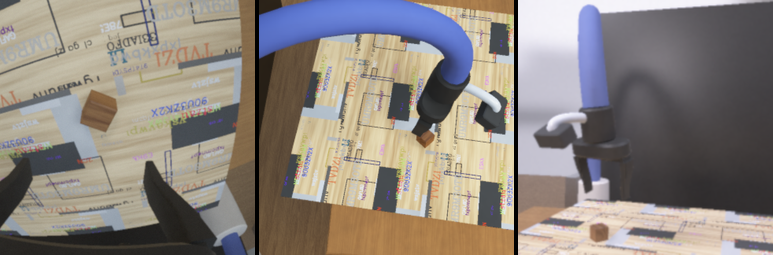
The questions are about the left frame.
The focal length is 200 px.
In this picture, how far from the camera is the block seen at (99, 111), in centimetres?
15.8cm
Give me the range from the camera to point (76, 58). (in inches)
6.1in
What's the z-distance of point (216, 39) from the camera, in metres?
0.158m
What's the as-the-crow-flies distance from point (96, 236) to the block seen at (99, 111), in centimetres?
57.3cm
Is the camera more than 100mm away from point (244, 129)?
yes
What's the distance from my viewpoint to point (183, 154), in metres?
0.228m
